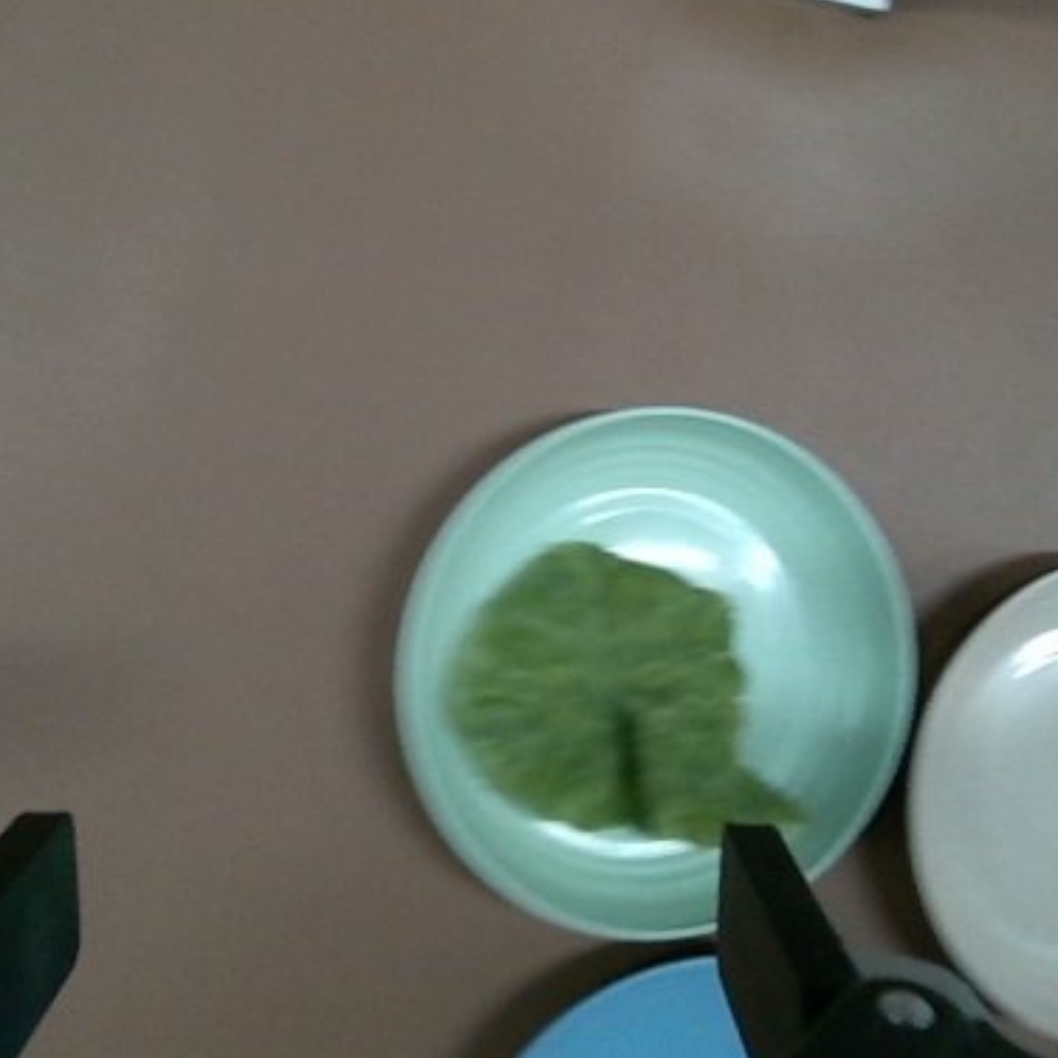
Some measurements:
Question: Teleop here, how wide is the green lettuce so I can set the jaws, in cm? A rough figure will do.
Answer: 11 cm wide.

